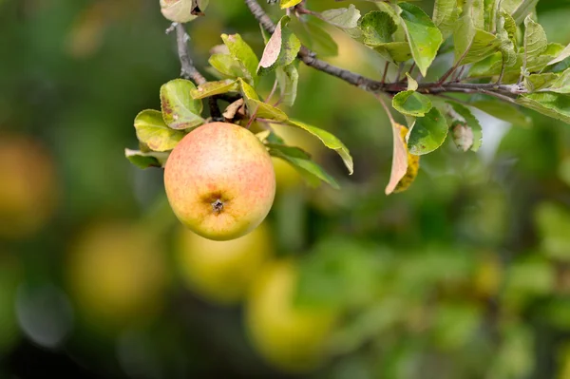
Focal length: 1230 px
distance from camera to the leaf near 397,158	788 mm
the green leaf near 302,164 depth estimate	795 mm
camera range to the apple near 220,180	738 mm
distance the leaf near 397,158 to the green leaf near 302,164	61 mm
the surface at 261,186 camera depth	754 mm
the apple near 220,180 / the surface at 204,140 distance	28 mm
